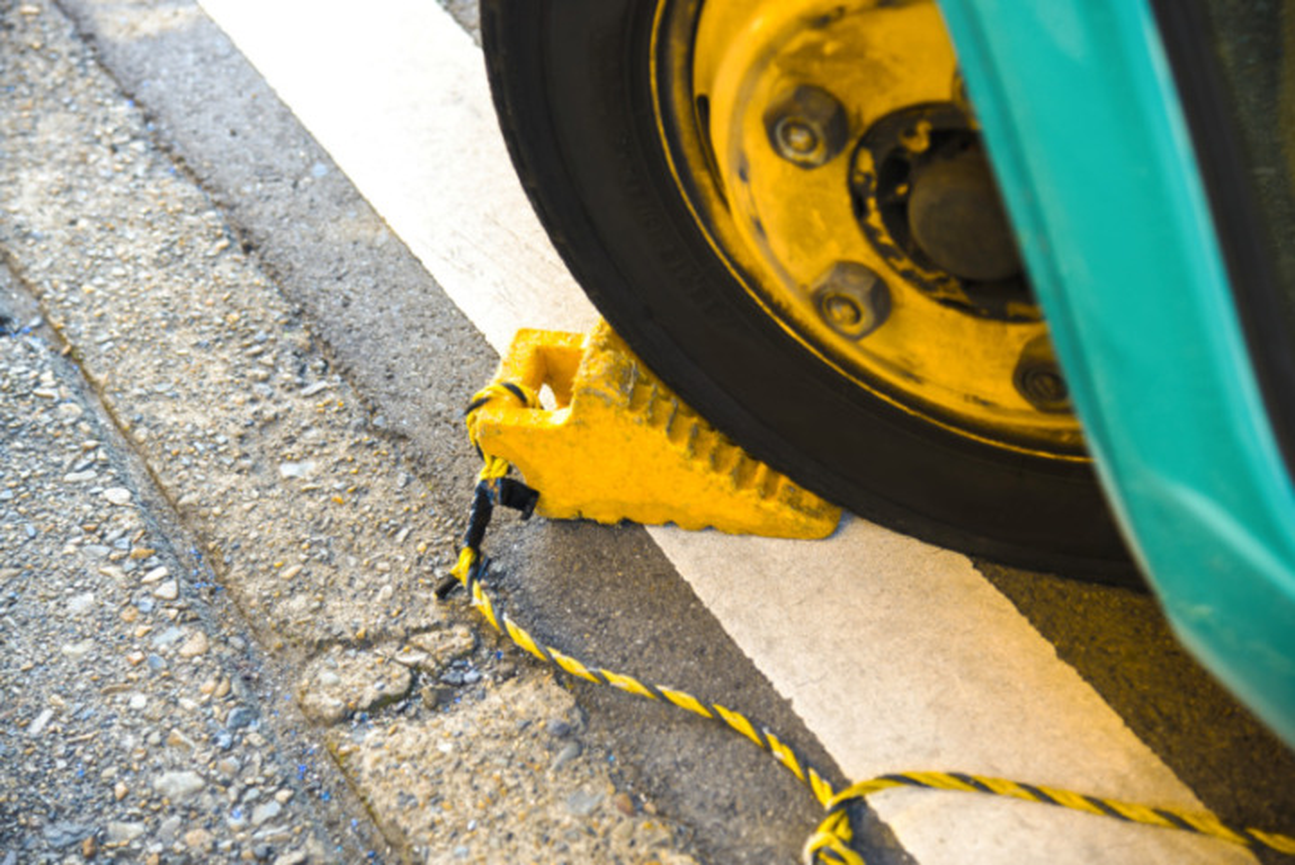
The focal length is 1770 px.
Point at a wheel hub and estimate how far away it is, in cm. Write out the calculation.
Location: (963, 220)
Endpoints: (932, 162), (993, 281)
Span in pixels = √((993 − 932)² + (281 − 162)²) = 134 px
Actual span ≈ 7.0 cm
Distance from the camera = focal length × actual span ÷ span in pixels = 1770 × 7.0 ÷ 134 = 92.5 cm
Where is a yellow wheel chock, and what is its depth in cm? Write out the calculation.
Location: (634, 445)
Endpoints: (497, 380), (828, 535)
Span in pixels = √((828 − 497)² + (535 − 380)²) = 365 px
Actual span ≈ 24.1 cm
Distance from the camera = focal length × actual span ÷ span in pixels = 1770 × 24.1 ÷ 365 = 116.9 cm
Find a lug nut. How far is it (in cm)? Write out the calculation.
Location: (806, 126)
Endpoints: (774, 103), (840, 150)
Span in pixels = √((840 − 774)² + (150 − 103)²) = 81 px
Actual span ≈ 4.4 cm
Distance from the camera = focal length × actual span ÷ span in pixels = 1770 × 4.4 ÷ 81 = 96.1 cm
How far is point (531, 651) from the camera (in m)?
1.145
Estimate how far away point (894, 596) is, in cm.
117.0
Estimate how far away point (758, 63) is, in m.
0.955
